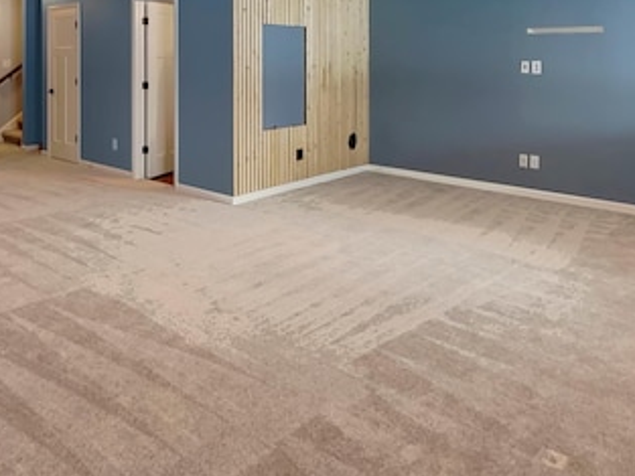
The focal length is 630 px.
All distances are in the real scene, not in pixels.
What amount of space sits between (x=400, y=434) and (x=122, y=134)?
18.8ft

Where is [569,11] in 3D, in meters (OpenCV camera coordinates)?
(2.34, -2.15, 5.95)

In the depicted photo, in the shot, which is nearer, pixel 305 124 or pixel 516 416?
pixel 516 416

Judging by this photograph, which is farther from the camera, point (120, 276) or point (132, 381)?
point (120, 276)

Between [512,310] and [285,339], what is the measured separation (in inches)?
50.5

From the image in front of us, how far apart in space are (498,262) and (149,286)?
2.32 m

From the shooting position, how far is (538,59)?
6.23m

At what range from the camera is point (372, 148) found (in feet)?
25.3

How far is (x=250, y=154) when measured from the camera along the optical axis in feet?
19.8

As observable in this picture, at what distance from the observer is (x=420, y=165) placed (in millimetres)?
7286

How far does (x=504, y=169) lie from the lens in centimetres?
666

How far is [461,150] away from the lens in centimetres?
693

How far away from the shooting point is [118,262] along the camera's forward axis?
4032 mm

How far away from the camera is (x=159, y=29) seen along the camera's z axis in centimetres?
688

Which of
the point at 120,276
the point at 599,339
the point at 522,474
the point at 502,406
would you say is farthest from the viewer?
the point at 120,276

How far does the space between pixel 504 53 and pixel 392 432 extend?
512cm

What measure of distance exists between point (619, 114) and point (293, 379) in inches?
181

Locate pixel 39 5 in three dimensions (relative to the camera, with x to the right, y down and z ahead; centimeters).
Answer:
(-395, -331, 834)

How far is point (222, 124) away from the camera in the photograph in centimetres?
591

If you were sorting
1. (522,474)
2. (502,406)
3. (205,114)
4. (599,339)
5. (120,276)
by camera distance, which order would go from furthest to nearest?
(205,114) → (120,276) → (599,339) → (502,406) → (522,474)

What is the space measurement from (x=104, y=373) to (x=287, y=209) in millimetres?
3271

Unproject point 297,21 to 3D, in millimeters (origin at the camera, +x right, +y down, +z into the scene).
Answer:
(-222, -2258, 6328)
